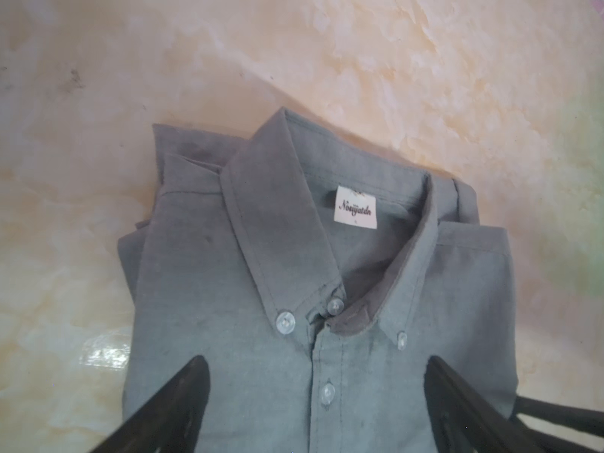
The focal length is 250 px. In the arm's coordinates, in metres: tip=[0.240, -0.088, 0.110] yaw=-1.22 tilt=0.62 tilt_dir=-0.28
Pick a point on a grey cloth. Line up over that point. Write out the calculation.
Grey cloth: at (242, 252)
Where the gripper would land: (273, 323)
Error right in the image ~ -0.016 m
Error up in the image ~ 0.038 m
Image right, in the arm's axes = (cos(yaw), sin(yaw)) = (cos(-1.22), sin(-1.22)) = (0.344, -0.939)
Image up, in the arm's axes = (-sin(yaw), cos(yaw)) = (0.939, 0.344)
Move = error right * image right + error up * image up = -0.016 * (0.344, -0.939) + 0.038 * (0.939, 0.344) = (0.030, 0.028) m
Goal = tip + move = (0.240, -0.088) + (0.030, 0.028) = (0.270, -0.060) m
Distance to move = sqrt(0.030**2 + 0.028**2) = 0.041 m
Lined up already (within 0.02 m)? 0.041 >= 0.02, so no
